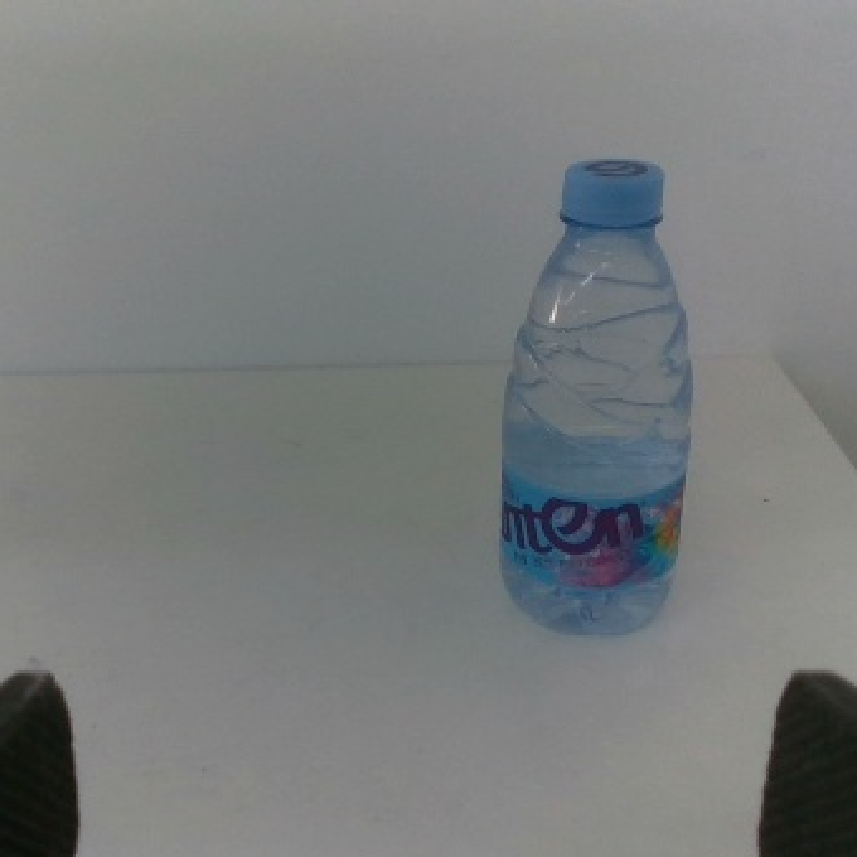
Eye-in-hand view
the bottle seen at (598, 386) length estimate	0.165 meters
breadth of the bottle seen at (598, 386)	0.060 meters
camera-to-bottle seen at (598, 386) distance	0.368 meters
